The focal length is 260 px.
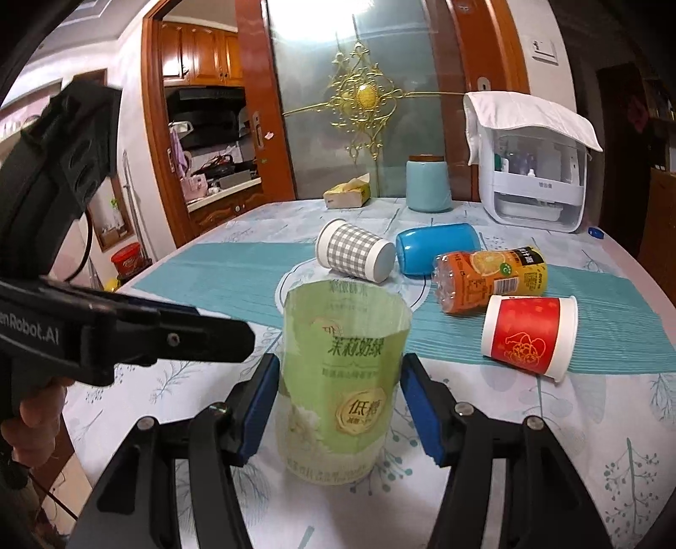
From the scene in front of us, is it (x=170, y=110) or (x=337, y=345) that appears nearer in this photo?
(x=337, y=345)

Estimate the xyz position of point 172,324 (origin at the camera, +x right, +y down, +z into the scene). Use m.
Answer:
(-0.058, 0.011, 0.076)

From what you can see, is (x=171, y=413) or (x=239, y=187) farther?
(x=239, y=187)

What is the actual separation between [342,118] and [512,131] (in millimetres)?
534

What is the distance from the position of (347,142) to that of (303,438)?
2.721 ft

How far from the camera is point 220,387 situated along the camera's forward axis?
20.7cm

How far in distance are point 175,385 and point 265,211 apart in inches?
26.40

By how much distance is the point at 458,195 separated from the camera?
68.8 centimetres

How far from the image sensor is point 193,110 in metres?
1.452

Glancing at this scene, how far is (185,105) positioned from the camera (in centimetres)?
128.5

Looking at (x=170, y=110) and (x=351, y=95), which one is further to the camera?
(x=170, y=110)

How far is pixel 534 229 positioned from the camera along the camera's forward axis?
1.407ft

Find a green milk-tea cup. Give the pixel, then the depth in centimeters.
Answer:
[342, 380], 8.9 centimeters

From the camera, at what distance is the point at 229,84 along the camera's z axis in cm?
143.4

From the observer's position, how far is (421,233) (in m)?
0.309

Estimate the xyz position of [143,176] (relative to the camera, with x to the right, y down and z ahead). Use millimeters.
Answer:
(-1156, -679, 1097)

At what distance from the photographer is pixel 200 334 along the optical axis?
8.4 centimetres

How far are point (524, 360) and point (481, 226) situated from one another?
1.270 feet
